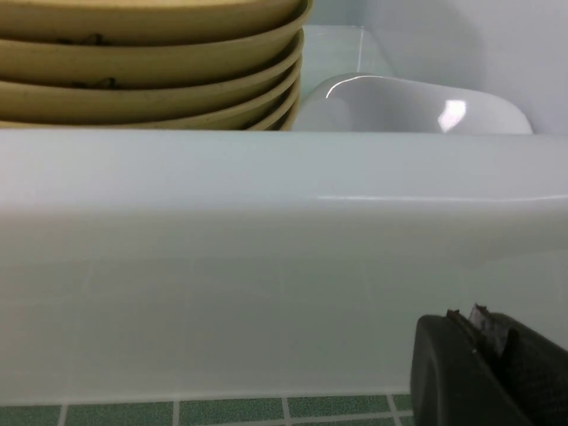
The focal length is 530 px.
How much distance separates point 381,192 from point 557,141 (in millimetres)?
55

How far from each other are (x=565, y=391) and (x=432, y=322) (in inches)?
1.11

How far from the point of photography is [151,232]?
5.19 inches

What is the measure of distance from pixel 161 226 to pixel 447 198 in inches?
2.80

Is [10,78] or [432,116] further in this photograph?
[432,116]

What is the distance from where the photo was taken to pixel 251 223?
0.433ft

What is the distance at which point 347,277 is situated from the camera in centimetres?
15.3

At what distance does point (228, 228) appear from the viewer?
133 millimetres

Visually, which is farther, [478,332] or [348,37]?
[348,37]

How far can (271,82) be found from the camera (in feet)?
0.78

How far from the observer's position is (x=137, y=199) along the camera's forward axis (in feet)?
0.42

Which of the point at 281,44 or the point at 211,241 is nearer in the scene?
the point at 211,241

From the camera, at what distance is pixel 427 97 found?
341 millimetres

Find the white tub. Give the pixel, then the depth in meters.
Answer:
[261,267], 0.147 meters

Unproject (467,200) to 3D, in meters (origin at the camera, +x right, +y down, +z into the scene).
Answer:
(0.045, -0.003, 0.135)

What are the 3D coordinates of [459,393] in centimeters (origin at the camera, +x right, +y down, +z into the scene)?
(2.8, 2.9, 8.8)

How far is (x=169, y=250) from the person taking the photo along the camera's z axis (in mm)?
138

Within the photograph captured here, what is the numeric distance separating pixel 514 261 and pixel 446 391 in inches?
2.93
